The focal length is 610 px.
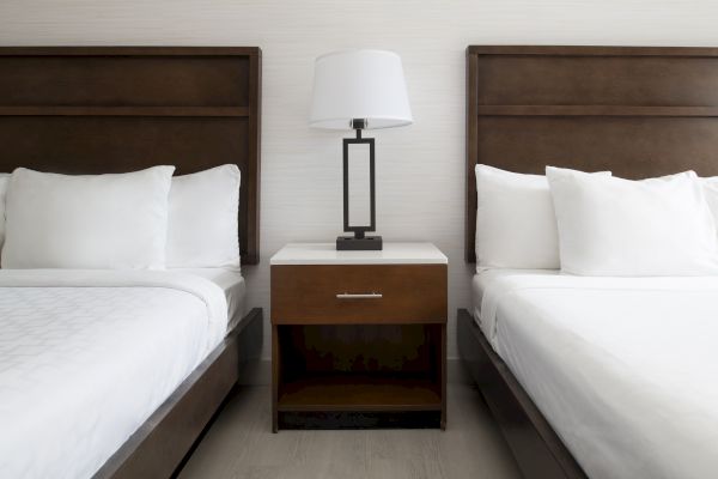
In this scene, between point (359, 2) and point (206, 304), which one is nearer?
point (206, 304)

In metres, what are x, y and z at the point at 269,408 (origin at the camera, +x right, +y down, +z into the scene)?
(-0.34, 0.65, 2.34)

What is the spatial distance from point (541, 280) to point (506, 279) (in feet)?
0.39

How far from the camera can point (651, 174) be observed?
8.34 ft

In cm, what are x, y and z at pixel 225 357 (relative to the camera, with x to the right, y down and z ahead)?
(-44, 39, 201)

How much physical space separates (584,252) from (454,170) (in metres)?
0.74

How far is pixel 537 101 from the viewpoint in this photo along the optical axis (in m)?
2.55

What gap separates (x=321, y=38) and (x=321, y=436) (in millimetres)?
1594

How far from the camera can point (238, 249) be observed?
2.52m

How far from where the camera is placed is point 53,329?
1.28 meters

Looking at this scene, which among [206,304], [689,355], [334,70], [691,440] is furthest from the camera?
[334,70]

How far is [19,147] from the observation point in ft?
8.34

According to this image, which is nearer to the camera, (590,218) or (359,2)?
(590,218)

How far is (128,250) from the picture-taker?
2.06m

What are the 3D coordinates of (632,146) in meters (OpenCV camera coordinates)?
(1.14, -0.39, 2.54)

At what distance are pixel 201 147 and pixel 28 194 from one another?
69cm

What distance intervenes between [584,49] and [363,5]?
94cm

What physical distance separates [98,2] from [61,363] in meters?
2.00

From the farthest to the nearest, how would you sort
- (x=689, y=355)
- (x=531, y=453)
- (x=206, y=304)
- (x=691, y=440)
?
(x=206, y=304) > (x=531, y=453) > (x=689, y=355) > (x=691, y=440)

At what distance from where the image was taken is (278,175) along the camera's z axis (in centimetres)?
260

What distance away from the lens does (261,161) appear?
102 inches

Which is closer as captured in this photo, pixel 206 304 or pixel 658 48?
pixel 206 304

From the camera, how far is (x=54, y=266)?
2010 millimetres
